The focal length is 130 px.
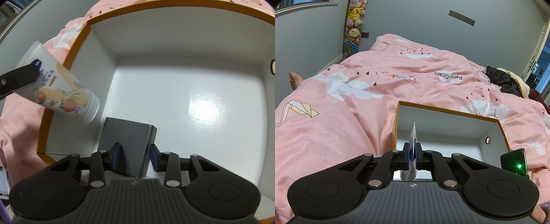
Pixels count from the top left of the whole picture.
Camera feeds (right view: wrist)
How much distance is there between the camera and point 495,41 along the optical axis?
1526 mm

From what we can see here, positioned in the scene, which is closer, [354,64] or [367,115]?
[367,115]

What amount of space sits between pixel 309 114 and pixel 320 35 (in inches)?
55.67

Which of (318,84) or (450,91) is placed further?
(450,91)

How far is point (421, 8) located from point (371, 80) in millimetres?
1658

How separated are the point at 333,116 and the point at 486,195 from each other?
0.258 metres

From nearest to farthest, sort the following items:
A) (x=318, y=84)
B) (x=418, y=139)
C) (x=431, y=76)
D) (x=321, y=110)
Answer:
(x=321, y=110), (x=318, y=84), (x=418, y=139), (x=431, y=76)

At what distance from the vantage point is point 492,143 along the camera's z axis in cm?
32.8

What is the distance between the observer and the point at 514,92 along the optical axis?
2.352 ft

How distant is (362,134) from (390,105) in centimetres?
16.4

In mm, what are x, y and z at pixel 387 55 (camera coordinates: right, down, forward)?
(-139, -320, 632)

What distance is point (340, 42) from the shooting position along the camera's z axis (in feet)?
4.533

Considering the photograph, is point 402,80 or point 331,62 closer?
point 402,80

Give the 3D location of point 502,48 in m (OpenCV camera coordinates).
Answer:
(1.529, -1.143, 1.577)

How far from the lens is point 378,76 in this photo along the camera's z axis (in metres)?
0.434

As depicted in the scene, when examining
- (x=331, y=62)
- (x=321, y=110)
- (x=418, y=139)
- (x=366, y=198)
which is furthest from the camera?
(x=331, y=62)

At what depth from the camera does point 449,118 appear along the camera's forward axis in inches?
12.27

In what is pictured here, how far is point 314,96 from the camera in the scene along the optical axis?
0.219 m

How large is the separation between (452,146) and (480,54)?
2014mm

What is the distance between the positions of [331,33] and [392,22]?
33.82 inches

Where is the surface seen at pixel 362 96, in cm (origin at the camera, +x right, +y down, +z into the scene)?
(-13.7, -5.1, 32.7)

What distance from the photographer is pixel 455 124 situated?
1.098 feet

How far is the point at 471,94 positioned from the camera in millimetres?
478
